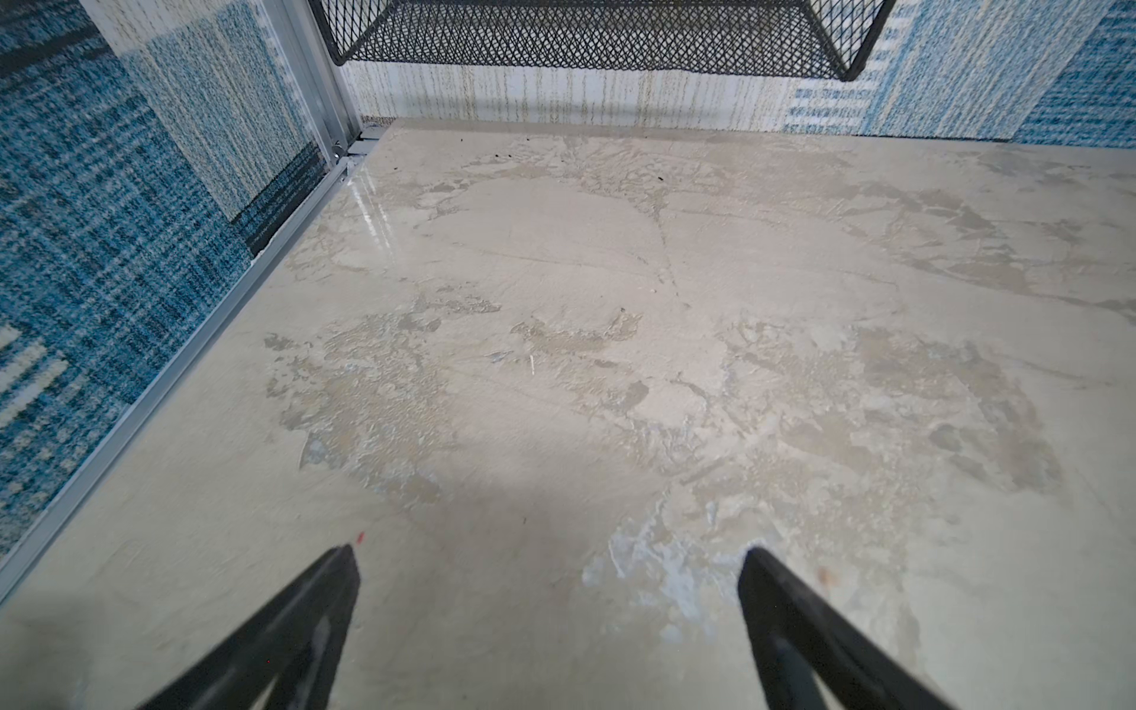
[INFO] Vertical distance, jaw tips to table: 7 centimeters
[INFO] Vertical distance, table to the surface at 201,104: 6 centimeters
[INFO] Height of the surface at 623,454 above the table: 0 centimeters
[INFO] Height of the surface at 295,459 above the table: 0 centimeters
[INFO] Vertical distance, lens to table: 17 centimeters
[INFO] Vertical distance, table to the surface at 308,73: 4 centimeters
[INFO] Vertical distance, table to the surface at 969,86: 3 centimeters
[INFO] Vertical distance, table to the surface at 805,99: 2 centimeters
